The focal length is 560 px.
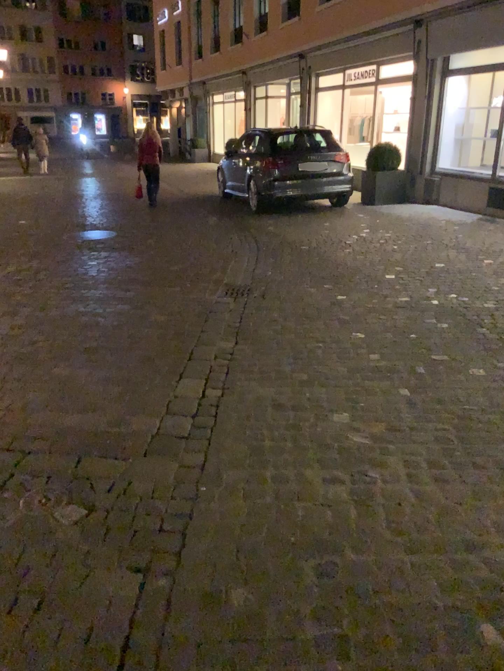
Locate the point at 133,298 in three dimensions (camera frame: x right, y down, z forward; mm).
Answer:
(-979, -246, 4668)

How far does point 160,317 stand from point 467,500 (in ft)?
8.98

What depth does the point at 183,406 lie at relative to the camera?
9.47 ft

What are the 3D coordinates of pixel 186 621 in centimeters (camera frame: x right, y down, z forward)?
(-19, 85, 162)

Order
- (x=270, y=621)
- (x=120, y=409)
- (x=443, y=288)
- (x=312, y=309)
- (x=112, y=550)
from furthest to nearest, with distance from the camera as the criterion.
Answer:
(x=443, y=288) → (x=312, y=309) → (x=120, y=409) → (x=112, y=550) → (x=270, y=621)

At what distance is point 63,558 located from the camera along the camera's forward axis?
6.03ft

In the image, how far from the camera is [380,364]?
3.35 metres

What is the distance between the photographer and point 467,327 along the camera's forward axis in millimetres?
3928

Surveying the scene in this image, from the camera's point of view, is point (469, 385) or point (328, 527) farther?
point (469, 385)

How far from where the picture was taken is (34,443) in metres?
2.50

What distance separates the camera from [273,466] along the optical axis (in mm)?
2342

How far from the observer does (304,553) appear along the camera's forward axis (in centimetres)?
185

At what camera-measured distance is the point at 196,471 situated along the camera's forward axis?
233 centimetres

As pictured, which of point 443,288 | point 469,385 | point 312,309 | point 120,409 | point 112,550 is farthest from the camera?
point 443,288

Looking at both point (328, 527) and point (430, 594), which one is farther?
point (328, 527)

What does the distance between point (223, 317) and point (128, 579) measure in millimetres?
2678

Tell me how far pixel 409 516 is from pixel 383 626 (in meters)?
0.51

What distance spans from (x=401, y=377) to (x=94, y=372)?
5.79ft

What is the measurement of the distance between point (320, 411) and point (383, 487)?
27.1 inches

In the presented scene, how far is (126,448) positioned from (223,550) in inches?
31.3

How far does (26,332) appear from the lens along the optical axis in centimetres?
386

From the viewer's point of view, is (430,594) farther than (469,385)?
No

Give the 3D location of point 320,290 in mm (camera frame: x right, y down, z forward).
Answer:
(613, -329, 4934)
